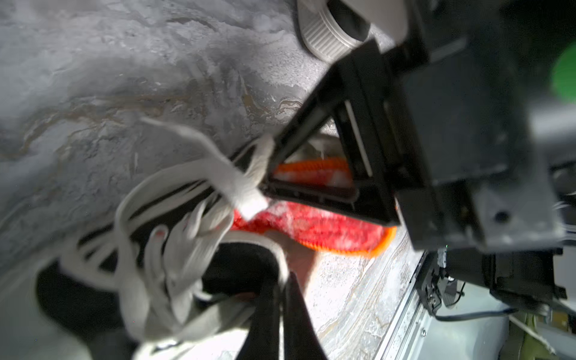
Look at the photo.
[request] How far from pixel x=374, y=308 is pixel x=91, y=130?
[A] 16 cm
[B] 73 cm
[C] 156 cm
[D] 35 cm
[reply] D
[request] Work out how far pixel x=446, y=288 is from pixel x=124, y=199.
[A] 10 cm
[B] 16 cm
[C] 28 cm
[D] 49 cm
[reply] D
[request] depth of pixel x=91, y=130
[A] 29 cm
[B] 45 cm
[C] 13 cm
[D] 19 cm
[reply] C
